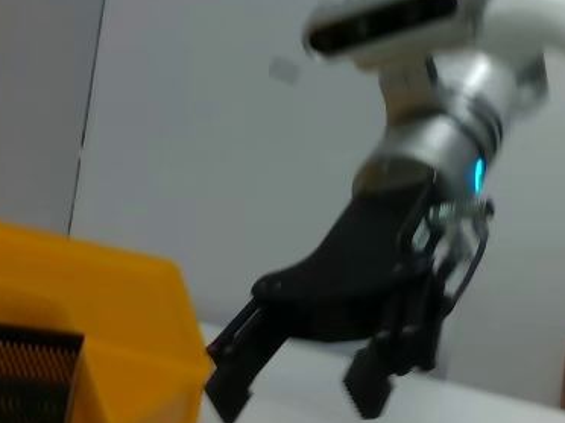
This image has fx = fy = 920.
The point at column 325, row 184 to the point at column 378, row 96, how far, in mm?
98

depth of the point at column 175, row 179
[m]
0.921

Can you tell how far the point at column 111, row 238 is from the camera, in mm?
938

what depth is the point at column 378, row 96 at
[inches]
34.6

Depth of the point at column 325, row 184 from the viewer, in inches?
35.2

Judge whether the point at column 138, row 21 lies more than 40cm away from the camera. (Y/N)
Y

